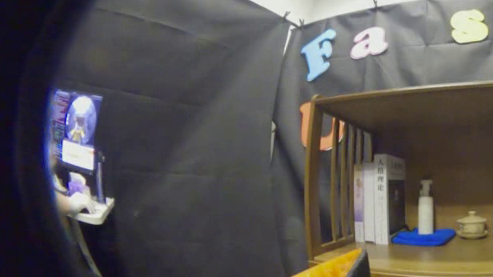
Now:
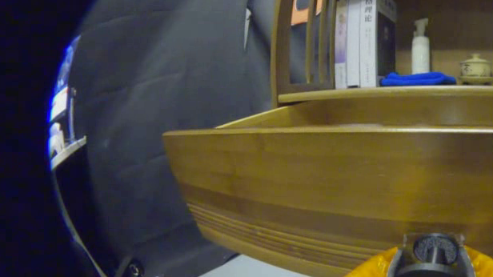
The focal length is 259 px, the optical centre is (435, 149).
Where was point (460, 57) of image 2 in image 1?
[459, 211]
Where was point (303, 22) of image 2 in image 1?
[325, 148]
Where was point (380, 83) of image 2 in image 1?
[391, 241]
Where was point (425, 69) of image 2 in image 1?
[429, 227]
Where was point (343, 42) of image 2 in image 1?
[361, 204]
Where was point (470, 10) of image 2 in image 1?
[468, 166]
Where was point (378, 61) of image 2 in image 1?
[389, 223]
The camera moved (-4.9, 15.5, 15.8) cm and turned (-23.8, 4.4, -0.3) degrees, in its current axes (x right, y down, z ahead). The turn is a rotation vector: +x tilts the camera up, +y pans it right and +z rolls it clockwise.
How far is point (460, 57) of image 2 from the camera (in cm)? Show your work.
In image 1: (459, 211)
Lens distortion: too large to triangulate
Depth ~ 61.0 cm
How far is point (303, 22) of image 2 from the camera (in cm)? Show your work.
In image 1: (325, 148)
Lens distortion: too large to triangulate
Depth ~ 87.4 cm
